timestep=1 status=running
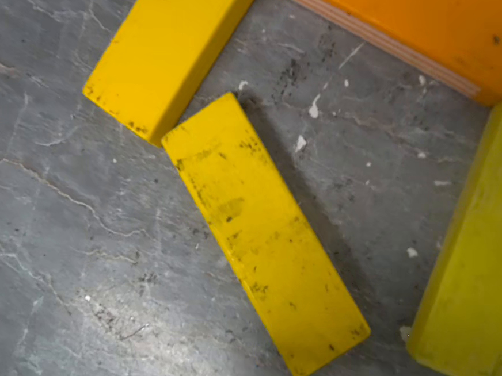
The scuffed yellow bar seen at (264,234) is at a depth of 13.1 cm.
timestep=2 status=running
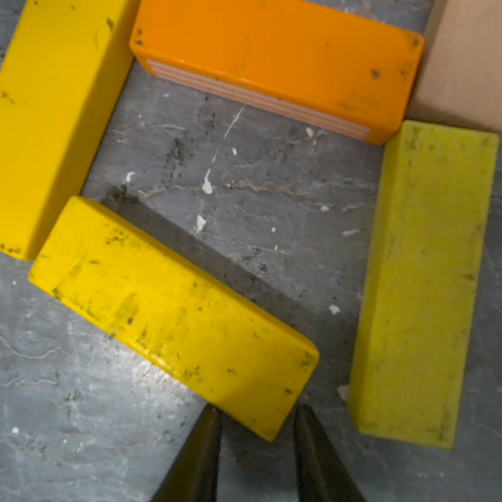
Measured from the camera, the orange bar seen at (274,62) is 8.7 cm away.
